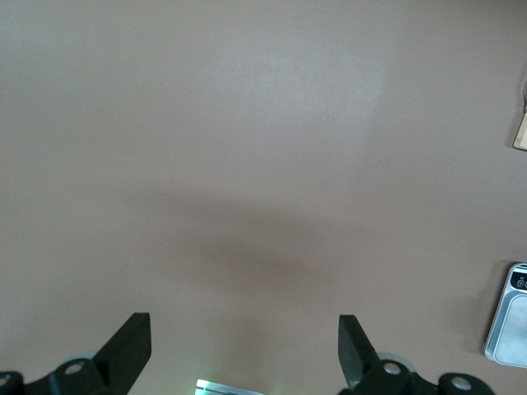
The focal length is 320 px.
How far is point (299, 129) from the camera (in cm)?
55.4
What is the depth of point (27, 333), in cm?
64.7
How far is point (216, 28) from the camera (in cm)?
52.3
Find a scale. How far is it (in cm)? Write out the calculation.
Location: (510, 330)
Edge pixels: (505, 280), (505, 364)
Size in the image = 364 - 280 = 84 px
Real size ≈ 16.3 cm
Depth = focal length × real size / size in the image = 320 × 16.3 / 84 = 62.1 cm
